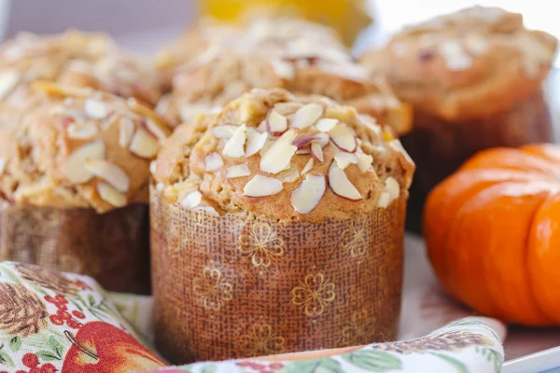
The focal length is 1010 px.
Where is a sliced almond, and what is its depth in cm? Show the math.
Pixel: (108, 173)
Edge pixels: (86, 159), (129, 186)
Size in pixels = √((129 - 86)² + (186 - 159)²) = 51 px
True size ≈ 1.5 cm
Depth = focal length · true size / size in pixels = 1010 · 1.5 / 51 = 29.7 cm
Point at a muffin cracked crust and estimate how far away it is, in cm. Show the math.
Pixel: (283, 159)
Edge pixels: (158, 158), (412, 161)
Size in pixels = √((412 - 158)² + (161 - 158)²) = 254 px
True size ≈ 7.0 cm
Depth = focal length · true size / size in pixels = 1010 · 7.0 / 254 = 27.8 cm
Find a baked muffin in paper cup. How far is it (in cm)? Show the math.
Pixel: (277, 230)
Edge pixels: (167, 357), (372, 118)
Size in pixels = √((372 - 167)² + (357 - 118)²) = 315 px
True size ≈ 8.7 cm
Depth = focal length · true size / size in pixels = 1010 · 8.7 / 315 = 27.9 cm
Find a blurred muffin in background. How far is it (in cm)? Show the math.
Pixel: (280, 68)
Edge pixels: (177, 70), (383, 79)
Size in pixels = √((383 - 177)² + (79 - 70)²) = 206 px
True size ≈ 7.1 cm
Depth = focal length · true size / size in pixels = 1010 · 7.1 / 206 = 34.8 cm
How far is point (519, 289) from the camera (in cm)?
30.6
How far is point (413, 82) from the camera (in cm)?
38.4
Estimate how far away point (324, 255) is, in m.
0.274
